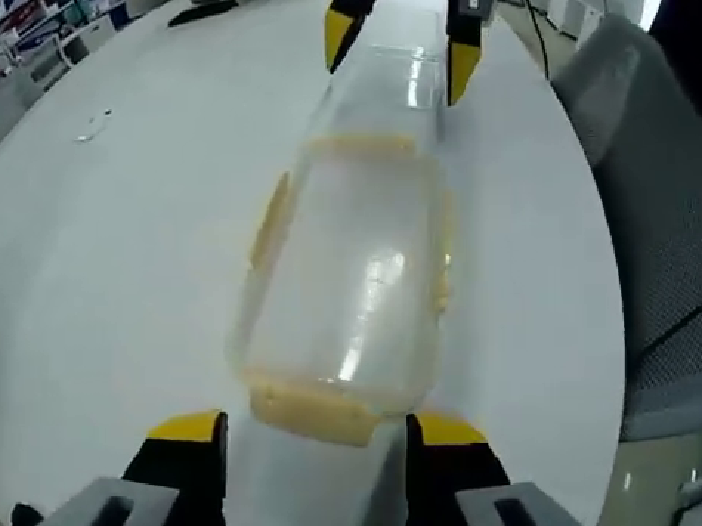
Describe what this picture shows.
A clear lidded container with tan latches sits on a white table between two pairs of black and yellow gripper fingers, with a gray mesh chair at the right.
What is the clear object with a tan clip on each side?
A plastic food container
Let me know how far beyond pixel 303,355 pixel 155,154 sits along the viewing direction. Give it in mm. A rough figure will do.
Approximately 83 mm.
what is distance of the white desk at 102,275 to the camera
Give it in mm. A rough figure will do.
Approximately 181 mm.
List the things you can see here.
A clear container with tan latches, a white table, black and yellow gripper fingers, and a gray mesh chair.
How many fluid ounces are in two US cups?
Two US cups equal 16 US fluid ounces.
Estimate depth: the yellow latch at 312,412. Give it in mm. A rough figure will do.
Approximately 144 mm.
